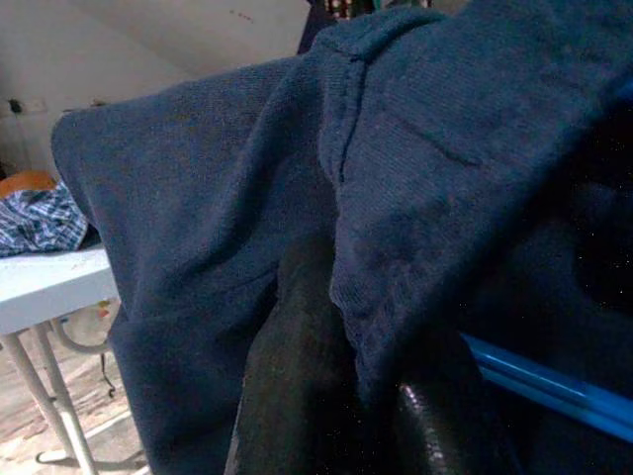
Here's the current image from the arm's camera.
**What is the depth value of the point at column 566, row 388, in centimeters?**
That's 9.7cm.

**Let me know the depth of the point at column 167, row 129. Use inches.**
Roughly 4.4in from the viewpoint.

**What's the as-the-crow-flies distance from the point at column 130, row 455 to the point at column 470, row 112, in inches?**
Best guess: 49.9in.

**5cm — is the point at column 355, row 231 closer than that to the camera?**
No.

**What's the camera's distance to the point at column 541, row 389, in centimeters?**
Looks like 9.9cm.

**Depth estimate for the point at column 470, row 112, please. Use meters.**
I'd say 0.057m.

